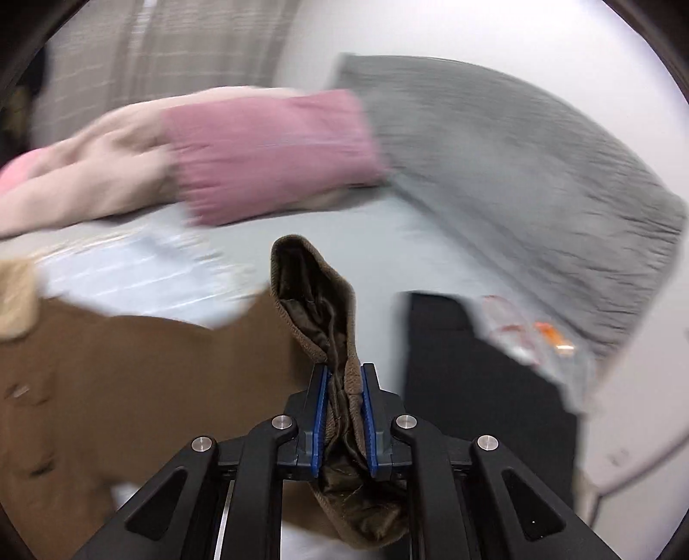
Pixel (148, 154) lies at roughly 444 millimetres from the camera.
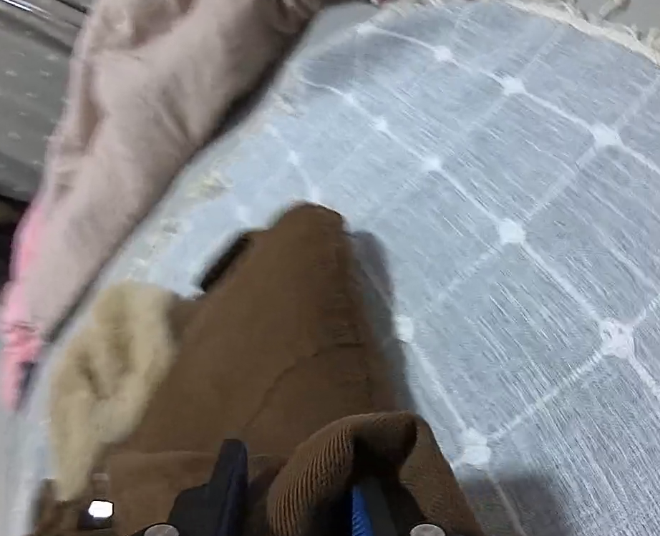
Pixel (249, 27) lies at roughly 492 millimetres from the camera.
